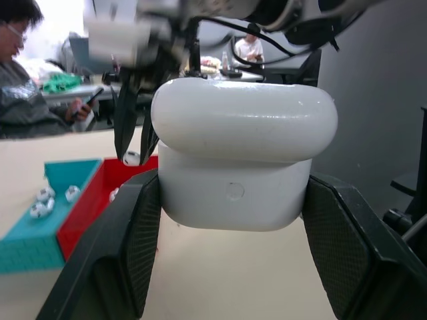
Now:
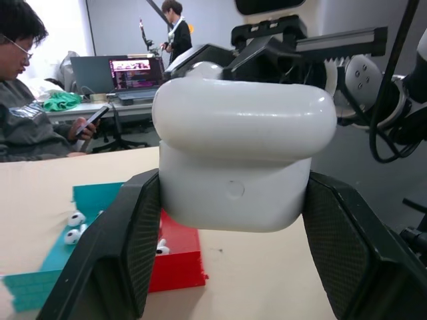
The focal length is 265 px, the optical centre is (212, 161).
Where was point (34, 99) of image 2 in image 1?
[30, 79]
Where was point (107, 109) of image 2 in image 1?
[102, 90]
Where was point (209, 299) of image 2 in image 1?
[158, 273]
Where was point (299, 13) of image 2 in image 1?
out of view
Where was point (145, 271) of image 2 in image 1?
on the gripper
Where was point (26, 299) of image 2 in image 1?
out of view
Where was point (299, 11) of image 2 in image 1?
out of view
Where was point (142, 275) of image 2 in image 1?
on the gripper
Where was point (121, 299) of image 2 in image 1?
on the gripper
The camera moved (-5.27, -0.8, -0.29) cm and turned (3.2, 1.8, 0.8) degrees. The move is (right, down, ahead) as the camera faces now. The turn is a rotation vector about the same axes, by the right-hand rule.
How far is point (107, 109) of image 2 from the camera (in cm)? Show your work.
Same point in image 1: (102, 90)
Lens distortion: small
With the camera's turn undone = (102, 90) rotated by (-3.2, -1.8, -0.8) degrees = (93, 106)
Parallax in x = 93 − 107 = -14 px
Pixels from centre = 93 − 212 = -119 px
Depth = (focal length × move right − pixels from centre × move ahead) ÷ parallax = (265 × (-5.27) − (-119) × (-0.29)) ÷ (-14) = (-1396.55 − 34.51) ÷ (-14) = -1431.06 ÷ (-14) = 102.2 cm
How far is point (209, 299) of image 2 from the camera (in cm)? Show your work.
Same point in image 1: (158, 273)
Lens distortion: small
With the camera's turn undone = (158, 273) rotated by (-3.2, -1.8, -0.8) degrees = (149, 293)
Parallax in x = 149 − 209 = -60 px
Pixels from centre = 149 − 212 = -63 px
Depth = (focal length × move right − pixels from centre × move ahead) ÷ parallax = (265 × (-5.27) − (-63) × (-0.29)) ÷ (-60) = (-1396.55 − 18.27) ÷ (-60) = -1414.82 ÷ (-60) = 23.6 cm
